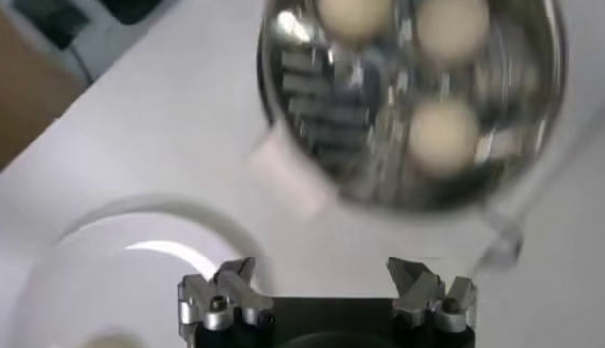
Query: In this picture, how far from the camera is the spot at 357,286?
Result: 527 mm
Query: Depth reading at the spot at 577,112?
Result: 592 mm
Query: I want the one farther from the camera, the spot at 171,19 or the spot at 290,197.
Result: the spot at 171,19
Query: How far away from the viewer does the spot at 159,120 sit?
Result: 484 mm
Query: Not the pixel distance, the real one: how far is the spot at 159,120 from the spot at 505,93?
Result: 433 mm
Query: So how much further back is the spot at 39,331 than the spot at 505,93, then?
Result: 68 mm
